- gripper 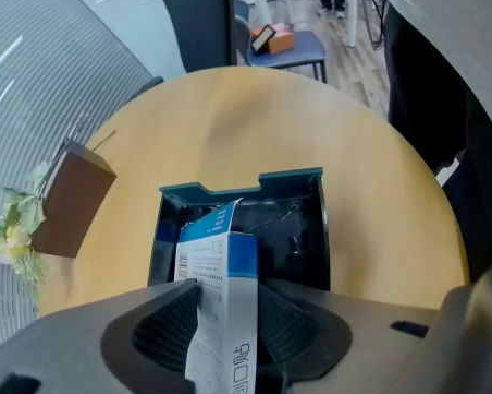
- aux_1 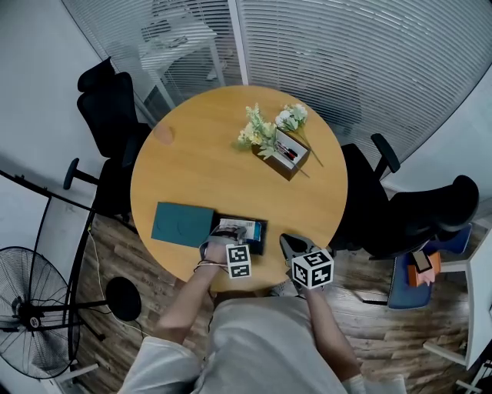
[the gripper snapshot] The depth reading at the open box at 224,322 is 76 millimetres.
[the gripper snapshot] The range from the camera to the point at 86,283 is 184 millimetres.
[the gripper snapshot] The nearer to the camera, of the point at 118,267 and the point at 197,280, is the point at 197,280.
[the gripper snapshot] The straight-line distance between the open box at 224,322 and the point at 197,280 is 33 millimetres.
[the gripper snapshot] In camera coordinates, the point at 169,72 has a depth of 838 millimetres.
